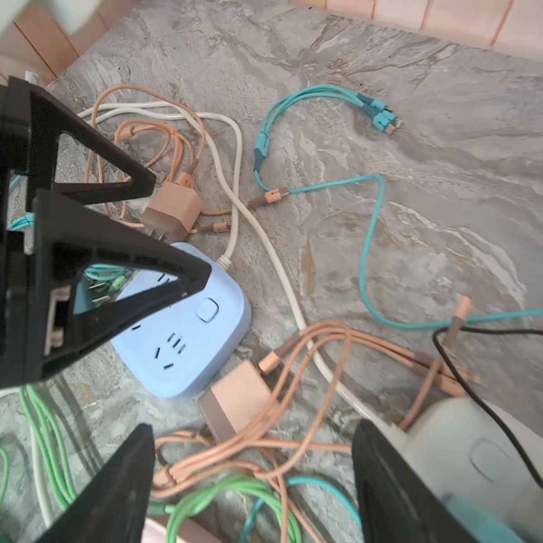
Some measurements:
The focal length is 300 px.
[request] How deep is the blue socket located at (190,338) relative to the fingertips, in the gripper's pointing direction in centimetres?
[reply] 11.4 cm
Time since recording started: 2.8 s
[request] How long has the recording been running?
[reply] 2.8 seconds
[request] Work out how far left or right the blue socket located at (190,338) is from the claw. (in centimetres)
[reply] Left by 3.8 cm
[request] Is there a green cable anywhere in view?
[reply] Yes, there are green cables near the bottom of the picture.
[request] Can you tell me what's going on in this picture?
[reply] Black gripper parts frame a grey marbled surface scattered with a blue power strip, orange plug adapters and tangled cables in several colours.
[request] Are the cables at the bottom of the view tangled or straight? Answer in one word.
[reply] Tangled
